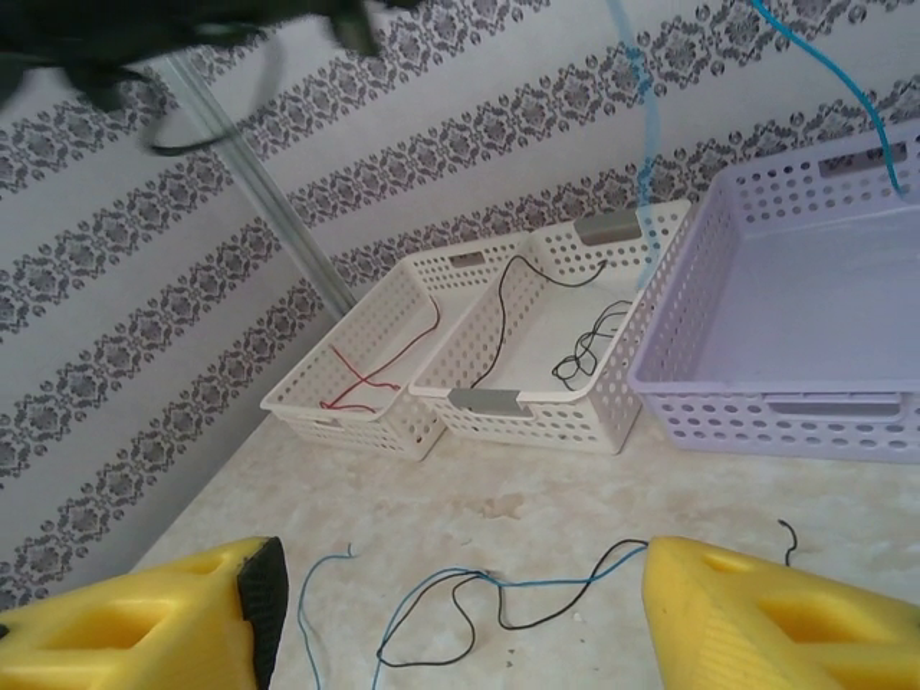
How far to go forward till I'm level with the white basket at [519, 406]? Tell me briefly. I'd say 0.332m.
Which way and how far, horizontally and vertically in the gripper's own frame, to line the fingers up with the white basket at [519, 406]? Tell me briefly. Go 0.050m to the right and 0.171m down.
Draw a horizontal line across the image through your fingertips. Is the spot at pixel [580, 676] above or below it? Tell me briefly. The spot at pixel [580, 676] appears below the fingertips in the image.
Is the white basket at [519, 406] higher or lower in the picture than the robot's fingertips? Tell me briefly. In the picture, the white basket at [519, 406] appears higher than the robot's fingertips.
